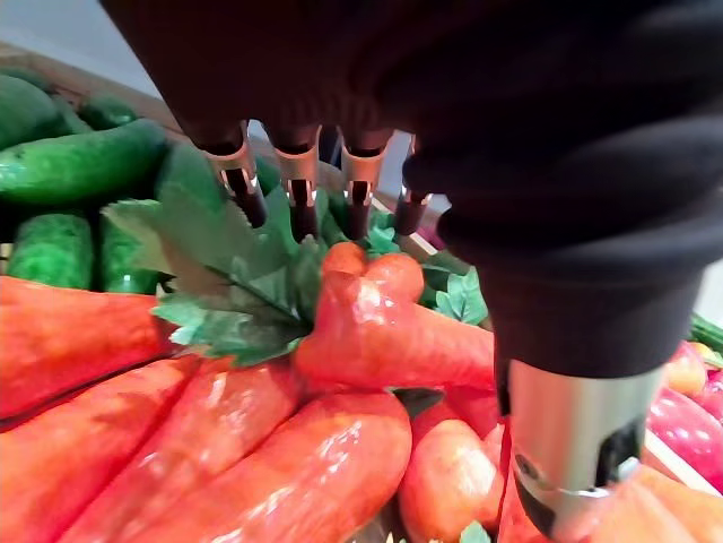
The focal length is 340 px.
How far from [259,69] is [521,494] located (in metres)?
0.101

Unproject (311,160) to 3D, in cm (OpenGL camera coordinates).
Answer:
(-2.2, 4.6, -12.7)

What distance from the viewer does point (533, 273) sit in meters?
0.051

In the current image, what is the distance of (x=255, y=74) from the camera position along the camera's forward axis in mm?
66

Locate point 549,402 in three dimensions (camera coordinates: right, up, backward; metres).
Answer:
(0.031, -0.020, -0.059)

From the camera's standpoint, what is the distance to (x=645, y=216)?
46 millimetres

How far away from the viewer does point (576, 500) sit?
0.065 m

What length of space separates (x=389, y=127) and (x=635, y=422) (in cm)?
7.0

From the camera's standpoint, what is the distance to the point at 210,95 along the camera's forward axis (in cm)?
7.4

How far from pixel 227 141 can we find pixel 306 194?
4.0 centimetres

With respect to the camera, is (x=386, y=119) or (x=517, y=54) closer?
(x=517, y=54)

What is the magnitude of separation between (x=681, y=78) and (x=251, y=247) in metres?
0.127

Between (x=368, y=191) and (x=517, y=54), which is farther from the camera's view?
(x=368, y=191)

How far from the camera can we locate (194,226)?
128 millimetres

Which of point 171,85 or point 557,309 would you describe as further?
point 171,85

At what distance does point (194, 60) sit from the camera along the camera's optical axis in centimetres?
6.4

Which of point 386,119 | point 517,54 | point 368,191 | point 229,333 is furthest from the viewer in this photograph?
point 368,191

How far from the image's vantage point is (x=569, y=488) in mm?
64

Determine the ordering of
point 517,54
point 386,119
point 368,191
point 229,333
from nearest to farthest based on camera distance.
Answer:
point 517,54 → point 386,119 → point 229,333 → point 368,191

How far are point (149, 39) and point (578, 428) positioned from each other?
0.100m

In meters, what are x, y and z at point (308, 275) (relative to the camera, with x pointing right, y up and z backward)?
(-0.023, 0.003, -0.127)

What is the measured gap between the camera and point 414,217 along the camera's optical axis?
0.474ft
